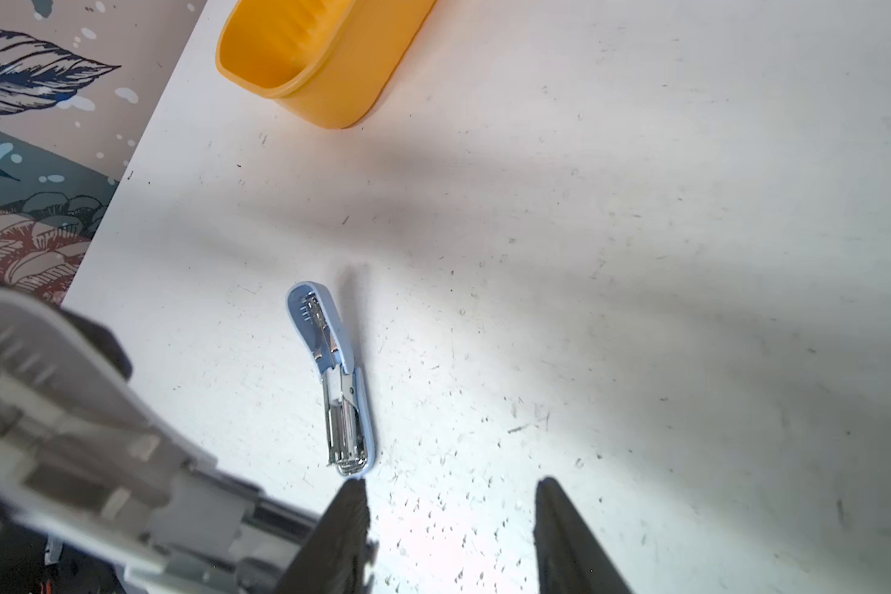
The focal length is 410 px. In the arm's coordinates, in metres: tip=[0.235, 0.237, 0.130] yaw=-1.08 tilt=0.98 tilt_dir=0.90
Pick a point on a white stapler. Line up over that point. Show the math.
White stapler: at (13, 398)
Where the gripper would land: (572, 472)
Offset right in the image ≈ -0.049 m
Offset up in the image ≈ 0.017 m
Image right, in the arm's axes = (cos(yaw), sin(yaw)) = (cos(-1.08), sin(-1.08)) = (0.471, -0.882)
Image up, in the arm's axes = (-sin(yaw), cos(yaw)) = (0.882, 0.471)
Move = offset right × image right + offset up × image up = -0.049 × (0.471, -0.882) + 0.017 × (0.882, 0.471) = (-0.008, 0.051) m
New position = tip + move = (0.235, 0.237) + (-0.008, 0.051) = (0.227, 0.288) m
Length of the move = √((-0.008)² + 0.051²) = 0.052 m
Lined up before the move (within 0.02 m)? 0.052 ≥ 0.02, so no
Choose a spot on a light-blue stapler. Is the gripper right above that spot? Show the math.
Light-blue stapler: at (338, 392)
Where the gripper would land: (572, 472)
Offset right in the image ≈ -0.132 m
Offset up in the image ≈ 0.040 m
Image right, in the arm's axes = (cos(yaw), sin(yaw)) = (cos(-1.08), sin(-1.08)) = (0.471, -0.882)
Image up, in the arm's axes = (-sin(yaw), cos(yaw)) = (0.882, 0.471)
Move = offset right × image right + offset up × image up = -0.132 × (0.471, -0.882) + 0.040 × (0.882, 0.471) = (-0.027, 0.135) m
New position = tip + move = (0.235, 0.237) + (-0.027, 0.135) = (0.208, 0.372) m
Length of the move = √((-0.027)² + 0.135²) = 0.138 m
Lined up (within 0.02 m)? 0.138 ≥ 0.02, so no
